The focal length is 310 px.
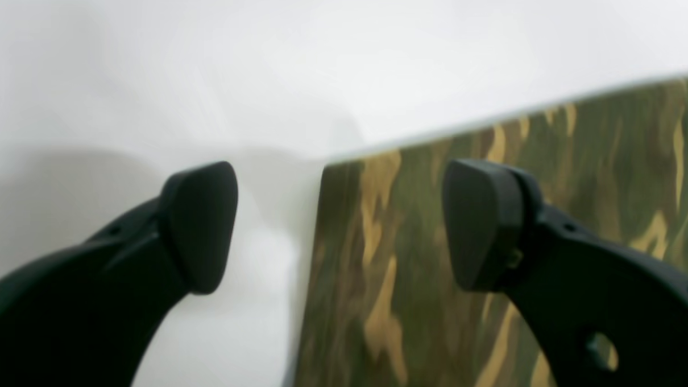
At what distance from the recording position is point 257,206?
0.566 feet

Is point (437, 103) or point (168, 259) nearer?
point (168, 259)

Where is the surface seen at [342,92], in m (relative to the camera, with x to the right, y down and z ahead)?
(-0.001, -0.057, 0.176)

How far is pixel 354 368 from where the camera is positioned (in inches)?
6.30

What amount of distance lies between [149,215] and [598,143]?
0.673 ft

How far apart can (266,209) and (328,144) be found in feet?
0.164

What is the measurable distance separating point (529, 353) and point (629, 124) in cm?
13.3

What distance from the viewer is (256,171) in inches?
6.87

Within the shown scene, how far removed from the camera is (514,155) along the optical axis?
0.164 meters

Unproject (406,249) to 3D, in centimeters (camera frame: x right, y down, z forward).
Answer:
(3.3, 3.0, 16.3)

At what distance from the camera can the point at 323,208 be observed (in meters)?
0.169

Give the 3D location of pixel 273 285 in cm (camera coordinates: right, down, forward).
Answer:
(-3.9, 5.0, 16.8)

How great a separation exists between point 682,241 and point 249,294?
23.4 centimetres

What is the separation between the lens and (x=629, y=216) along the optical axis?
6.24 inches

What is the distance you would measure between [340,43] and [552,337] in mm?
169

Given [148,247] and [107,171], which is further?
[107,171]

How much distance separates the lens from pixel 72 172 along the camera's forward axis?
0.596 ft

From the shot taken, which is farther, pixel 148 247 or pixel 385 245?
pixel 385 245

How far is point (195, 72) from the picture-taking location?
0.183 m

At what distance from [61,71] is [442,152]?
0.231 metres

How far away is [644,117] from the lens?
162 millimetres
